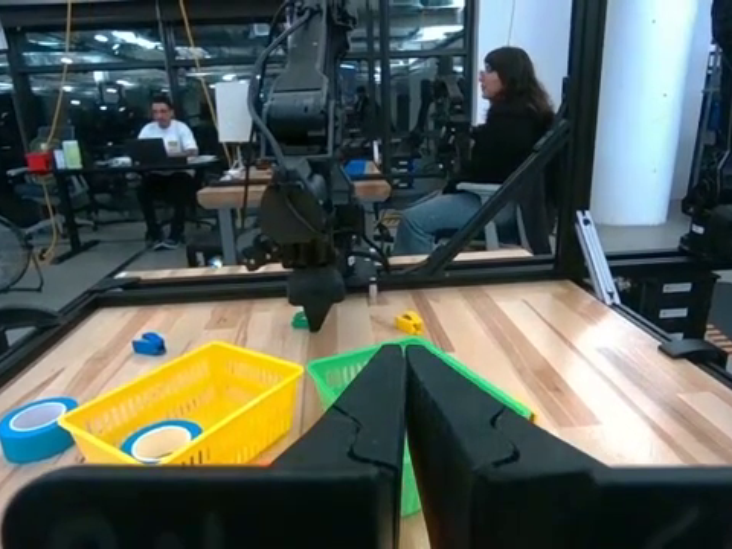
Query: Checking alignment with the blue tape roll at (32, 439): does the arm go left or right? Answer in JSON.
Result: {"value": "left"}
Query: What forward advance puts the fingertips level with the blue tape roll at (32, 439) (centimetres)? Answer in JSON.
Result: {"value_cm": 22.8}
